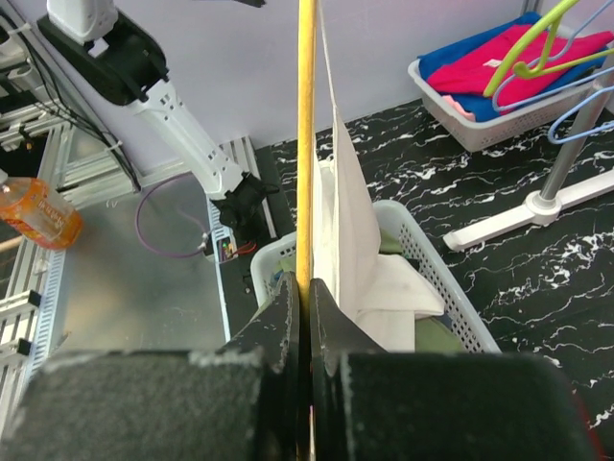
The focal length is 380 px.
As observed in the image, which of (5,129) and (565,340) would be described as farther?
(5,129)

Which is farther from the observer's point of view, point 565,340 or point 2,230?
point 2,230

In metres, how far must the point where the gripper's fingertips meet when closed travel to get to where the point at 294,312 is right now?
0.048

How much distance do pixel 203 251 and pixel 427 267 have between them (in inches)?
17.27

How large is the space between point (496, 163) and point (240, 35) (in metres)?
0.580

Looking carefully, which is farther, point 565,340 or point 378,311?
point 565,340

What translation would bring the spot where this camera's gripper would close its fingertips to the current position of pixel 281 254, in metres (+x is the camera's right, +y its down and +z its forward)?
(-0.046, 0.012, 0.462)

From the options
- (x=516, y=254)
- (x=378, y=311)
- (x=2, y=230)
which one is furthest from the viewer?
(x=2, y=230)

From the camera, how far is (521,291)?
590 mm

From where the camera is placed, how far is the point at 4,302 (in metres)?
0.750

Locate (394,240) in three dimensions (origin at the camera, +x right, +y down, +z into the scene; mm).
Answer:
(125, 9, 560)

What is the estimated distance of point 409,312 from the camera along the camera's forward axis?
44.6cm

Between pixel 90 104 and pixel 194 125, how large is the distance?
0.370 metres

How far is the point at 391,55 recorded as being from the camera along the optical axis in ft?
2.866

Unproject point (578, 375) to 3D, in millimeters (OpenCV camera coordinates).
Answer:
(367, 192, 508)

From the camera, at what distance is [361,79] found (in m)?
0.901

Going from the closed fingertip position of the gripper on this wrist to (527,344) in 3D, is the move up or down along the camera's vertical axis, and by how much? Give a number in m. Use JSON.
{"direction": "down", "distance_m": 0.141}

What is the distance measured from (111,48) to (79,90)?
1.123 ft

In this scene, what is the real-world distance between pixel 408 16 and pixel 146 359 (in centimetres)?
94.9

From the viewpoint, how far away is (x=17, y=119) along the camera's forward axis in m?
1.206

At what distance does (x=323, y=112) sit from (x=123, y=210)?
53.3cm

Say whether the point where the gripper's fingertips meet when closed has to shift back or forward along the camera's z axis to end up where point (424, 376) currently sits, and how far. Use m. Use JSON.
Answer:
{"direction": "back", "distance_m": 0.116}

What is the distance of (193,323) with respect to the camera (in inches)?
26.18

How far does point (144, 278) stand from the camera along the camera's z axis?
74.7 cm

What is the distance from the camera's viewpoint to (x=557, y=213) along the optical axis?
25.09 inches

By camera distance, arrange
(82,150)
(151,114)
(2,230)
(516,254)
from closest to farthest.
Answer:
(151,114)
(516,254)
(2,230)
(82,150)

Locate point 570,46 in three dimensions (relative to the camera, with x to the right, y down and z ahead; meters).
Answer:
(0.473, -0.342, 0.678)
